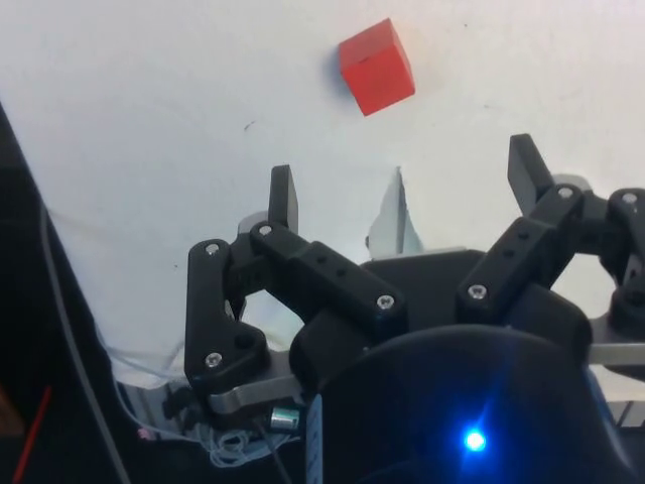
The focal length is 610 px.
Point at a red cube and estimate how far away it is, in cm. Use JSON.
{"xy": [376, 67], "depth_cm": 49.8}
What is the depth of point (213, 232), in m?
0.690
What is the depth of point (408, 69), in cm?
52.2
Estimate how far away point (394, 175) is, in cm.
63.2
